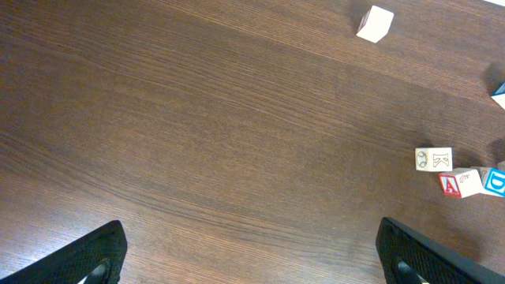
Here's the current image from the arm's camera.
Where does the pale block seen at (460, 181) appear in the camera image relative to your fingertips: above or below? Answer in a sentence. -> The pale block seen at (460, 181) appears above the fingertips in the camera image.
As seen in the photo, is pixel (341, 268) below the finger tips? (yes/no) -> Yes.
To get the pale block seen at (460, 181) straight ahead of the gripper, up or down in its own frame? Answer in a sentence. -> The gripper should go down.
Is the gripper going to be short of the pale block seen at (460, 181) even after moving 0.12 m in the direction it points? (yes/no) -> Yes
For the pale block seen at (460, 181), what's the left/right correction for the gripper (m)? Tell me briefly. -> Approximately 0.265 m to the right.
